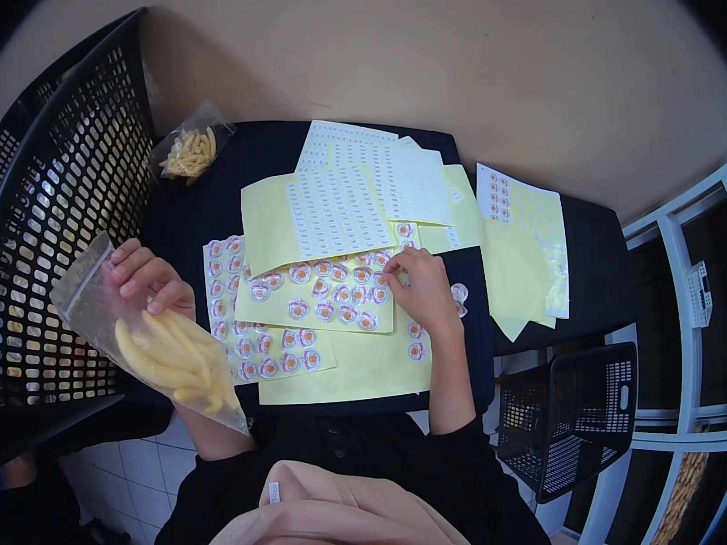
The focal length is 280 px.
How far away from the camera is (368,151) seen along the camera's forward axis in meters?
0.468

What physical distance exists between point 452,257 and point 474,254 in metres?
0.043

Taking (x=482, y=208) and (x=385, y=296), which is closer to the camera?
(x=385, y=296)

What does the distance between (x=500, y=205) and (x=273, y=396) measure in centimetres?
58.6

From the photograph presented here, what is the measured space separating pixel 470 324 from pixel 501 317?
0.471 feet

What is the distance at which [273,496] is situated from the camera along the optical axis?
0.147 metres

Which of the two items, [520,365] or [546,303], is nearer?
[546,303]

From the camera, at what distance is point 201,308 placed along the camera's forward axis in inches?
13.86

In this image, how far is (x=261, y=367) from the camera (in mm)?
328

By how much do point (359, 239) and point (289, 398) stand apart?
23.4cm

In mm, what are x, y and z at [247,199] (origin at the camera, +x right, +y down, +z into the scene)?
(-178, -115, 397)

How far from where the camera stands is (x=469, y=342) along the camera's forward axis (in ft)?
1.259

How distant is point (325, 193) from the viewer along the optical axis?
0.419m

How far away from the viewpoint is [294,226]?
1.236 feet

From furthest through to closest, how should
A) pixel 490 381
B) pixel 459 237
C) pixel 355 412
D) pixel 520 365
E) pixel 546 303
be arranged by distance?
pixel 520 365 → pixel 546 303 → pixel 459 237 → pixel 490 381 → pixel 355 412

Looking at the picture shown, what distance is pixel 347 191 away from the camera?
1.404 feet

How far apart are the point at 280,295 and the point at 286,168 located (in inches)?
8.59

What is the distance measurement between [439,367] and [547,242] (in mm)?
466

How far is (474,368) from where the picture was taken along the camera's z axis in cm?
37.0

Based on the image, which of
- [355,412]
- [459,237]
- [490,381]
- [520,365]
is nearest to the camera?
[355,412]

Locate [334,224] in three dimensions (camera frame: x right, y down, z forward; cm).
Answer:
(-4.1, -6.9, 39.5)

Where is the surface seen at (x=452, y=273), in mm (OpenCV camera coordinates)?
(139, 1, 425)

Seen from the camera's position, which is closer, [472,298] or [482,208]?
[472,298]
